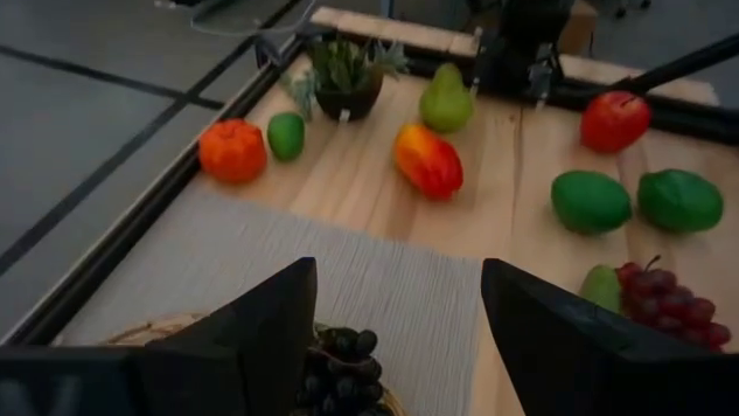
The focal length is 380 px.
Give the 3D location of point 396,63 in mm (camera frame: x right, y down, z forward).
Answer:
(37, -197, 519)

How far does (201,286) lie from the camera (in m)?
0.37

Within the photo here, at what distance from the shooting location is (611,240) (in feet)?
1.45

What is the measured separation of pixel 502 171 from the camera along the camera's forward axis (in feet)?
1.66

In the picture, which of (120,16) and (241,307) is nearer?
(241,307)

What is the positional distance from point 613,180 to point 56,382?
19.29 inches

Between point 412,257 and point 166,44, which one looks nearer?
point 412,257

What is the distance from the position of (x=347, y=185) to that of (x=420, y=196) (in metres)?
0.09

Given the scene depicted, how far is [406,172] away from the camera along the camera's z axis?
46.4 centimetres

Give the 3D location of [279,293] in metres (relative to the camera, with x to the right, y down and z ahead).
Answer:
(-0.019, 0.018, 0.079)

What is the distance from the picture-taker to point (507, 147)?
21.17 inches

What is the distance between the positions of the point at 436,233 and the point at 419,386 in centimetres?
16.9

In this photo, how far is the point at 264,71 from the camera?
0.59 m

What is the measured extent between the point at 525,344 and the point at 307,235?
353mm

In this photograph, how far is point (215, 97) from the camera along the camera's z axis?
207.4 cm

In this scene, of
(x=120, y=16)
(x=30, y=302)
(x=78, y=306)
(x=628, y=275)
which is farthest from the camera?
(x=120, y=16)

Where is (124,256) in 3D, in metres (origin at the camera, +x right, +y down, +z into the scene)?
(-0.253, 0.050, 0.387)

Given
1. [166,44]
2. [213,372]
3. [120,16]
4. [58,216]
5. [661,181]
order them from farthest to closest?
[120,16]
[166,44]
[58,216]
[661,181]
[213,372]

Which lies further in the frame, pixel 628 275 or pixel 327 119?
pixel 327 119

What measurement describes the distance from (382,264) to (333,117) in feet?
0.83

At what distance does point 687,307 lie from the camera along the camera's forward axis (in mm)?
334

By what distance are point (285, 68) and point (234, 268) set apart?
376 millimetres

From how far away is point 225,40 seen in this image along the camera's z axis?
2.49 meters
